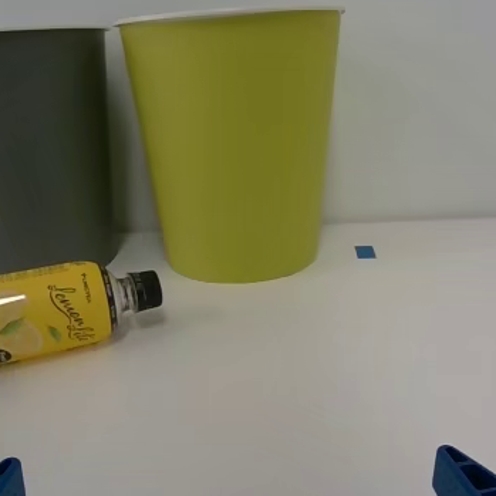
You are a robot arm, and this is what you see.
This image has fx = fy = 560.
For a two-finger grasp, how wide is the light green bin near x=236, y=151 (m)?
Roughly 0.168 m.
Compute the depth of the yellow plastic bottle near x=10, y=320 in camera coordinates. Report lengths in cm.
Roughly 38.2 cm.
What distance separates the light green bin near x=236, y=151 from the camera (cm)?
Roughly 46.4 cm.
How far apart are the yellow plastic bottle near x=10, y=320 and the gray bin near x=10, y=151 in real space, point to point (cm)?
Roughly 17.9 cm.
